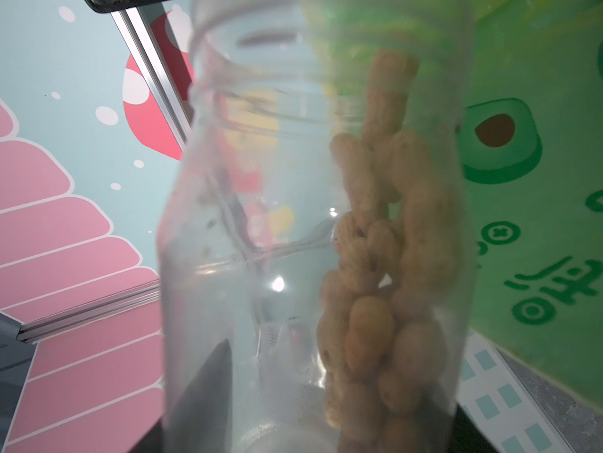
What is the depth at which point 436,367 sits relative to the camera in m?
0.088

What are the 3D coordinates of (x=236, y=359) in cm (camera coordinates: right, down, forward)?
(-5.0, 9.6, 19.9)

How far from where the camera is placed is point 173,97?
0.370 metres

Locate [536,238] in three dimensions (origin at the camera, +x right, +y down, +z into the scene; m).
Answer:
(0.113, 0.006, 0.118)

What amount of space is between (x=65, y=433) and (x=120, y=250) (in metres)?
0.345

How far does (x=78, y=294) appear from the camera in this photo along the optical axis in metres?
0.617

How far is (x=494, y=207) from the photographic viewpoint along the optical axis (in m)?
0.134

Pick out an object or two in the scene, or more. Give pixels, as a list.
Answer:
- clear round lidless jar (296, 234)

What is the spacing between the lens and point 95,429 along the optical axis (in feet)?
1.713

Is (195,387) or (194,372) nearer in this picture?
(195,387)

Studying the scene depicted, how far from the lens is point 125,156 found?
0.430m

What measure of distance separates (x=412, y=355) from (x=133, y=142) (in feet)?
1.599

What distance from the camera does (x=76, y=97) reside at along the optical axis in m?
0.359

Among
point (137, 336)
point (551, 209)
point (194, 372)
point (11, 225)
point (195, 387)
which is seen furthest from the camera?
point (137, 336)

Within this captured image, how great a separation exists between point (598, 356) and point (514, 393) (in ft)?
1.824

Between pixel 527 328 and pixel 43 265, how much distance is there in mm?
757

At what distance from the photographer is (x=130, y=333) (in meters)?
0.631

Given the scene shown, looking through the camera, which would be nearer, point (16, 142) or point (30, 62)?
point (30, 62)
